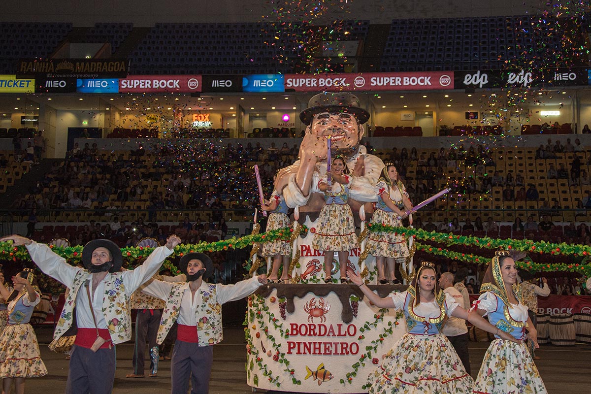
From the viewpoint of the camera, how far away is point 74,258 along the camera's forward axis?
736 centimetres

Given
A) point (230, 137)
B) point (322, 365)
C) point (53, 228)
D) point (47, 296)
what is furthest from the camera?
point (230, 137)

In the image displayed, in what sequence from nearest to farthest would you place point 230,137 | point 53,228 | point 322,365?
1. point 322,365
2. point 53,228
3. point 230,137

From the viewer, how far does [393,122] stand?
2977cm

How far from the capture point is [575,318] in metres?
14.7

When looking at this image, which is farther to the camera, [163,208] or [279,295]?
[163,208]

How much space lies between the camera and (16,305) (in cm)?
813

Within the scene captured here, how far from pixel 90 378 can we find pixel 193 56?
80.2 ft

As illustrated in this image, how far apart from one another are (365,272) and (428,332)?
2.51 metres

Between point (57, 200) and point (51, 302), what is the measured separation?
612 centimetres

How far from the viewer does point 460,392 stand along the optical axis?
5.84 m

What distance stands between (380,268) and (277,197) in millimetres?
1694

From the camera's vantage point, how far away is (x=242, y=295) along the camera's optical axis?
699 cm

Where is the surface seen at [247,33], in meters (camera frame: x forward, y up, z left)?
(29.33, 7.12, 2.07)

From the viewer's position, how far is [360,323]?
321 inches

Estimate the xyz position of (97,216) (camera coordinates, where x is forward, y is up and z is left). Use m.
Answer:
(20.92, -0.62, 6.17)

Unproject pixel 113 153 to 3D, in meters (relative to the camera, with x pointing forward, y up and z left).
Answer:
(25.52, 1.65, 6.93)

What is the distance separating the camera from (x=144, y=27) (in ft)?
104

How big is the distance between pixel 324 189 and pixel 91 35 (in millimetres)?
25770

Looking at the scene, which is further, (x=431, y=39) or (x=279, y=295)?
(x=431, y=39)

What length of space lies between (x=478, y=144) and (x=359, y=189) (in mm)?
15569

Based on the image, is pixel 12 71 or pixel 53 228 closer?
pixel 53 228

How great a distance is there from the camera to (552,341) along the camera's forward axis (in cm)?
1461
